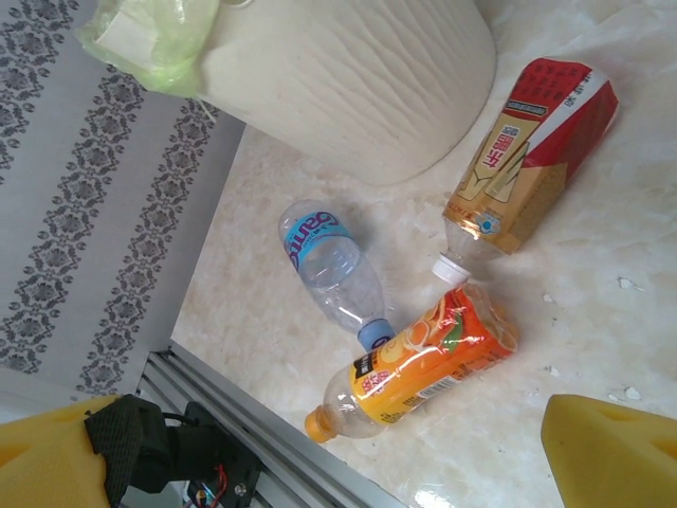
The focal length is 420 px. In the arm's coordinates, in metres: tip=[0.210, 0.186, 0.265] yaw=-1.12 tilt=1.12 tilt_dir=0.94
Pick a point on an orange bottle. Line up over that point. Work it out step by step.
Orange bottle: at (463, 333)
Where the gripper would land: (623, 445)
Error right in the picture: about -0.066 m
Error up in the picture: about 0.073 m
Picture right, in the arm's axes = (cos(yaw), sin(yaw)) = (cos(-1.12), sin(-1.12)) = (0.436, -0.900)
Picture up, in the arm's axes = (-sin(yaw), cos(yaw)) = (0.900, 0.436)
Move = error right * picture right + error up * picture up = -0.066 * (0.436, -0.900) + 0.073 * (0.900, 0.436) = (0.037, 0.091) m
New position = tip + move = (0.210, 0.186) + (0.037, 0.091) = (0.247, 0.277) m
Distance to move = sqrt(0.037^2 + 0.091^2) = 0.098 m
Lined up before moving (within 0.02 m)? 0.098 >= 0.02, so no
